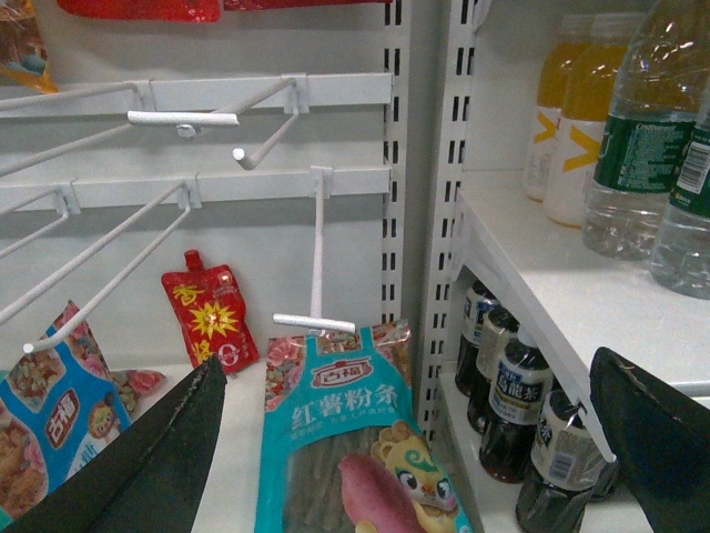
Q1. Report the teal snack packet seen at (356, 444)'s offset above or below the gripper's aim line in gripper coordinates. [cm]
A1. The gripper's vertical error to the teal snack packet seen at (356, 444), expressed in its own frame, is 29.8 cm down.

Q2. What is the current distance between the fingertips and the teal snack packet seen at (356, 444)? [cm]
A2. The teal snack packet seen at (356, 444) is located 37.2 cm from the end effector's fingertips.

